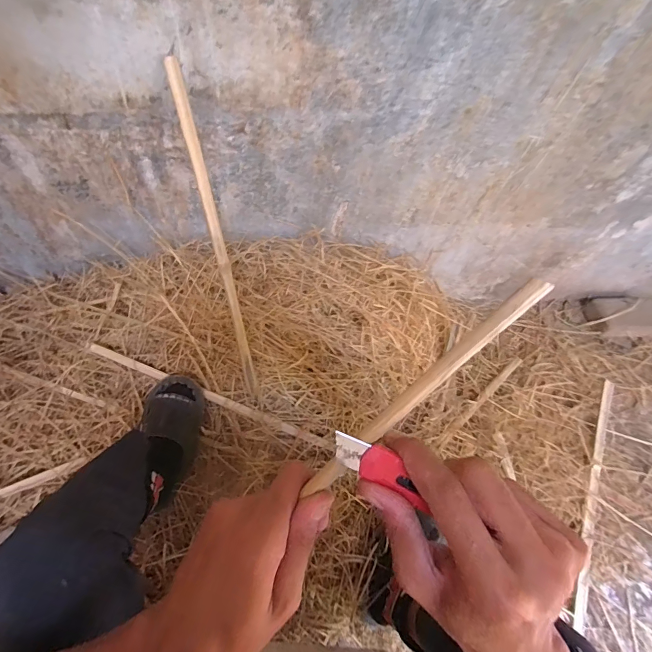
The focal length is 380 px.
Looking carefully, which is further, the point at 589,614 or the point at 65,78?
the point at 589,614

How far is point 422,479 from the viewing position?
21.4 cm

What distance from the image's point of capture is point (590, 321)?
1210 millimetres

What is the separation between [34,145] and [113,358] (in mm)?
466

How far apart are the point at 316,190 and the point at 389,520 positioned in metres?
0.723

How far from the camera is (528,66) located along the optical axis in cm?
64.5

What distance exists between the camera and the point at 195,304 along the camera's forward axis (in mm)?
873

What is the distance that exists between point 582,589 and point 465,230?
0.800 meters

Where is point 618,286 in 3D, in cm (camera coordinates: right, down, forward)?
(82.6, -11.9, 120.1)

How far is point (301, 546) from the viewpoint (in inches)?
9.10

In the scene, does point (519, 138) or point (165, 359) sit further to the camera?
point (165, 359)

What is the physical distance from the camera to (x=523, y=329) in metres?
1.214

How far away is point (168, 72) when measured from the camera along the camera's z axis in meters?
0.558

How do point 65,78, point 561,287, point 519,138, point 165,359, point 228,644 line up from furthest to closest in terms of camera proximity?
1. point 561,287
2. point 165,359
3. point 519,138
4. point 65,78
5. point 228,644

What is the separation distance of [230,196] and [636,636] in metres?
1.220

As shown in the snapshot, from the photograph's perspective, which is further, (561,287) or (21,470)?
(561,287)

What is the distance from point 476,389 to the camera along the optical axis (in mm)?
1015

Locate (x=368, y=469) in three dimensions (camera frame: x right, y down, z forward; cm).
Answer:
(2.2, 8.2, 22.6)

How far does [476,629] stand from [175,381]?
73.7 centimetres

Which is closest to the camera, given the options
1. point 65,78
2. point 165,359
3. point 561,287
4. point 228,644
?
point 228,644

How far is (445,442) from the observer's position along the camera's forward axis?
907mm

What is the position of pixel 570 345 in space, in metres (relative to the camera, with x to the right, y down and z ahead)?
(0.679, 0.052, 1.172)

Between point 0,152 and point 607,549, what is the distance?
4.943 ft
